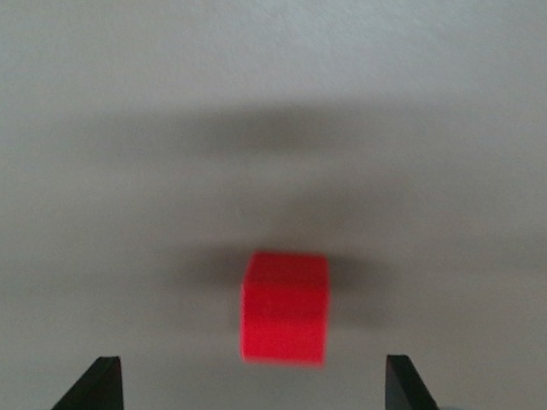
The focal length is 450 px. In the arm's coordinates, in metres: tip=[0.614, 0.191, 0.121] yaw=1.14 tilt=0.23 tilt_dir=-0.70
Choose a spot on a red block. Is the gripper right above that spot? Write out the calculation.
Red block: at (285, 296)
Going straight down, the gripper lands at: (279, 227)
Error right in the picture ~ 0.007 m
Error up in the picture ~ -0.020 m
Picture right, in the arm's axes = (cos(yaw), sin(yaw)) = (cos(1.14), sin(1.14)) = (0.418, 0.909)
Picture up, in the arm's axes = (-sin(yaw), cos(yaw)) = (-0.909, 0.418)
Move = error right * picture right + error up * picture up = 0.007 * (0.418, 0.909) + (-0.020) * (-0.909, 0.418) = (0.021, -0.002) m
Goal = tip + move = (0.614, 0.191) + (0.021, -0.002) = (0.635, 0.189) m
Distance to move = sqrt(0.021**2 + (-0.002)**2) = 0.021 m
Lined up (within 0.02 m)? 0.021 >= 0.02, so no
